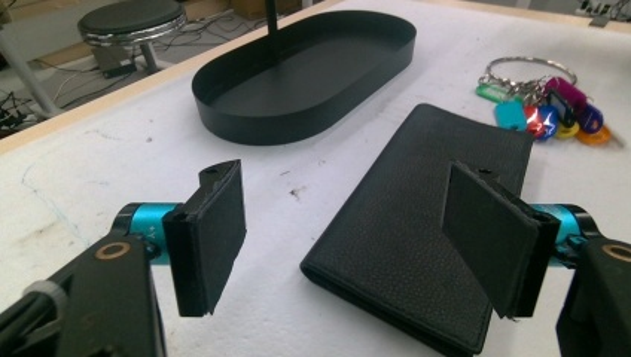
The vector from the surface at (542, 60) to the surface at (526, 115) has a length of 15 centimetres.
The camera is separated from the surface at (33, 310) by 6 centimetres.
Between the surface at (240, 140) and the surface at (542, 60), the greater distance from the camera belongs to the surface at (542, 60).
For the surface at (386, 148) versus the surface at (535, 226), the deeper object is the surface at (386, 148).
